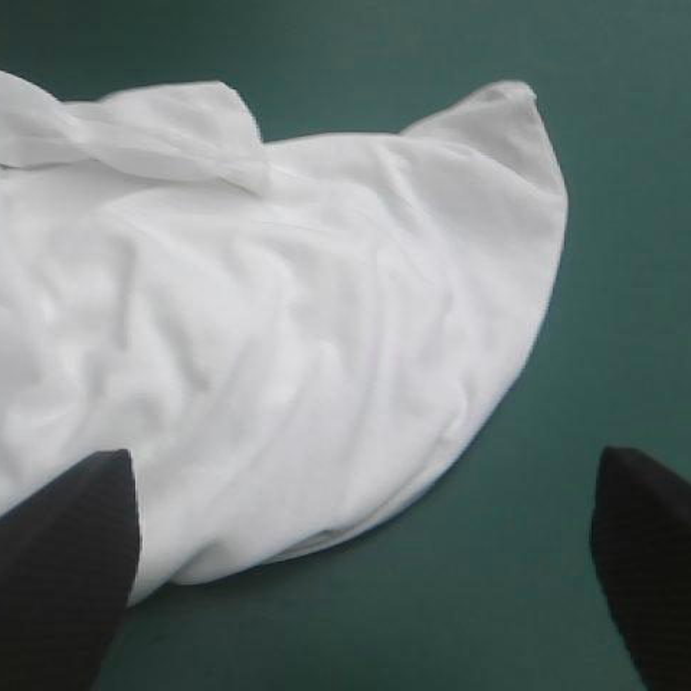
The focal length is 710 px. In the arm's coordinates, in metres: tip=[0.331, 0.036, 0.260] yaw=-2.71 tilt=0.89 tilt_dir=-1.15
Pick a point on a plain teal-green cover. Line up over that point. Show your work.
Plain teal-green cover: pixel (675, 349)
Going straight down, the gripper lands at: (343, 624)
Offset right in the image ≈ 0.154 m
Offset up in the image ≈ 0.123 m
Image right, in the arm's axes = (cos(yaw), sin(yaw)) = (cos(-2.71), sin(-2.71)) = (-0.908, -0.418)
Image up, in the arm's axes = (-sin(yaw), cos(yaw)) = (0.418, -0.908)
Move = offset right · image right + offset up · image up = 0.154 · (-0.908, -0.418) + 0.123 · (0.418, -0.908) = (-0.088, -0.176) m
New position = tip + move = (0.331, 0.036) + (-0.088, -0.176) = (0.243, -0.140) m
Distance to move = √((-0.088)² + (-0.176)²) = 0.197 m
Lined up before moving (within 0.02 m)? 0.197 ≥ 0.02, so no
